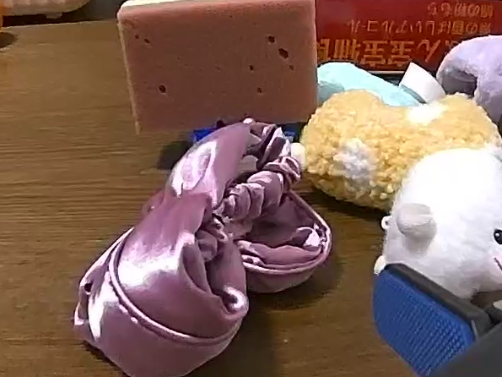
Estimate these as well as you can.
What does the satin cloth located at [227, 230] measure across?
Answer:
Maybe 5.1 cm.
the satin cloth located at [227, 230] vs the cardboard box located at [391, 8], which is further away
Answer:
The cardboard box is more distant.
